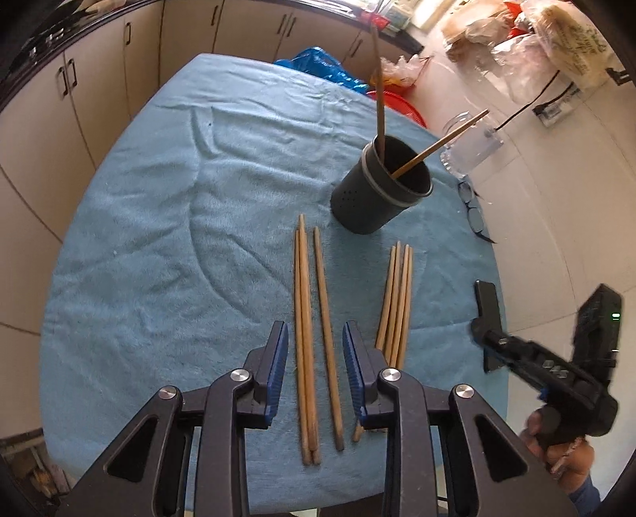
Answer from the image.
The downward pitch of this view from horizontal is 58 degrees.
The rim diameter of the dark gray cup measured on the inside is 7.2 centimeters.
